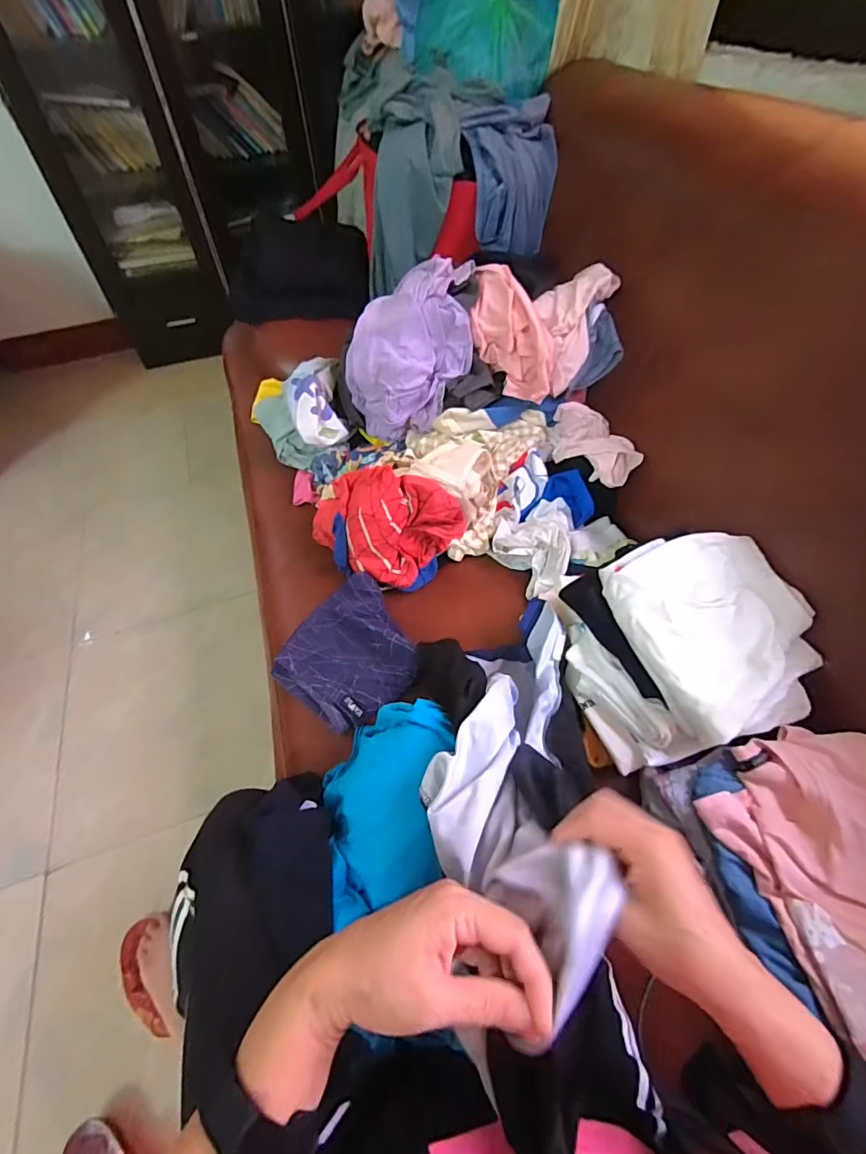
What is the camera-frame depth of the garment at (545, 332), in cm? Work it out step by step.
Opposite edges: (479, 286), (619, 286)
Actual span across the view: about 20.9 cm
Span in the image = 619 - 479 = 140 px
Focal length: about 500 px
Distance from the camera = focal length * actual span / span in the image = 500 * 20.9 / 140 = 74.6 cm
